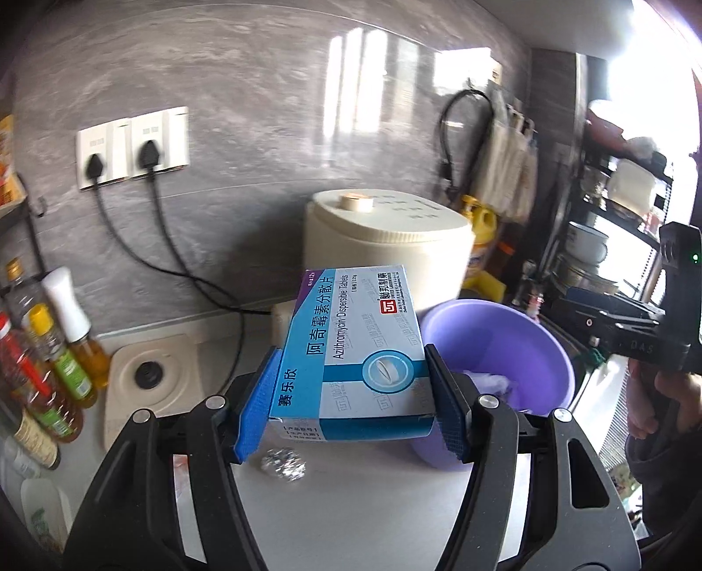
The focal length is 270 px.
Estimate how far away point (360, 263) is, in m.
0.269
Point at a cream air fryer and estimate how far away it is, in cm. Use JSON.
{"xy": [352, 229], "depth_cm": 26.5}
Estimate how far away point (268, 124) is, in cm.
33.0
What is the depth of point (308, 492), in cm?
24.2
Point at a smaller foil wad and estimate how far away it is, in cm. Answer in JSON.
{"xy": [281, 462], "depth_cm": 24.4}
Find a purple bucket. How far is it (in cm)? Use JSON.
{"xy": [476, 336], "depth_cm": 34.3}
